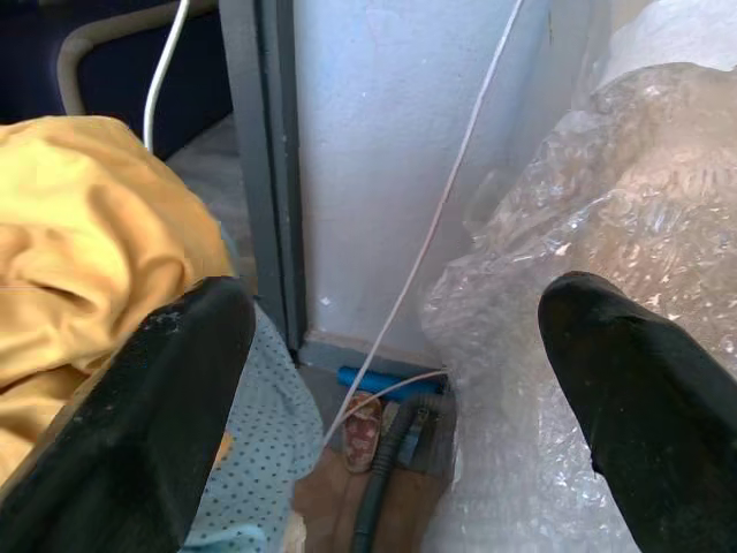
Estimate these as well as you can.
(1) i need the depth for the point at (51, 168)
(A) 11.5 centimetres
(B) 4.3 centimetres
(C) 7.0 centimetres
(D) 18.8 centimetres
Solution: (D) 18.8 centimetres
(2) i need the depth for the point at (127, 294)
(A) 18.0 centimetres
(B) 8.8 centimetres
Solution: (A) 18.0 centimetres
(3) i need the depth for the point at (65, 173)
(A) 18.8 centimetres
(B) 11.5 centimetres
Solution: (A) 18.8 centimetres
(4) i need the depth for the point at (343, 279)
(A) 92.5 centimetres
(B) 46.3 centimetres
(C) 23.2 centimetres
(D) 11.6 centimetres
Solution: (A) 92.5 centimetres
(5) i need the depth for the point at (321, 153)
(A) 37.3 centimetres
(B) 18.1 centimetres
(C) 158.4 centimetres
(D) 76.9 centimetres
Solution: (D) 76.9 centimetres
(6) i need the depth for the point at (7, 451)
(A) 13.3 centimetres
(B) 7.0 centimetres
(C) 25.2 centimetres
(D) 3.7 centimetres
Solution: (A) 13.3 centimetres
